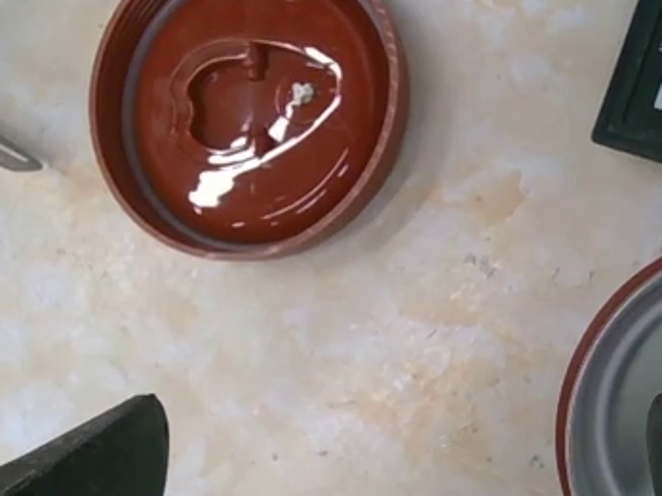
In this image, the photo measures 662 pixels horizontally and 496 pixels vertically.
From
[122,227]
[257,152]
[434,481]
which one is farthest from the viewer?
[122,227]

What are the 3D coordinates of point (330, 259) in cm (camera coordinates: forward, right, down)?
(29.5, 0.0, 0.4)

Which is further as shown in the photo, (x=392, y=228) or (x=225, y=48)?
(x=225, y=48)

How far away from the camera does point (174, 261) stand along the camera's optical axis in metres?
0.316

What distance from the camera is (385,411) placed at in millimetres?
282

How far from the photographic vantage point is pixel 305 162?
0.957ft

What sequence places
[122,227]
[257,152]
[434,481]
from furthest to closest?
[122,227]
[257,152]
[434,481]

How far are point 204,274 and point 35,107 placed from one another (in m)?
0.101

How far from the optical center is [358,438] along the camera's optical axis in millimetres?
285

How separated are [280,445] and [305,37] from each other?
145 mm

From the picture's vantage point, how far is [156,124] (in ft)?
1.032

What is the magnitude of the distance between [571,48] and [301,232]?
0.364 ft

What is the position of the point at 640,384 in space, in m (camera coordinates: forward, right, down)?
(0.238, 0.094, 0.041)

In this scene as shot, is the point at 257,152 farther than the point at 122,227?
No

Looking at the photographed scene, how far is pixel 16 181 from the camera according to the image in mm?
344

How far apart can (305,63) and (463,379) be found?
0.406 feet

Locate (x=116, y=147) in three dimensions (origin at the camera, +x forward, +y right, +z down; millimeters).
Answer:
(312, -76, -36)

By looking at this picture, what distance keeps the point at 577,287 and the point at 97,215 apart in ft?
0.601

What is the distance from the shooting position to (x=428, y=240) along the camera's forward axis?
0.929ft

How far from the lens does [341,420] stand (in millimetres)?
288

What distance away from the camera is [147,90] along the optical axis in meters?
0.317

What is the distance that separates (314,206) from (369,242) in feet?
0.075

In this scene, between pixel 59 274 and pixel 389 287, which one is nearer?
pixel 389 287
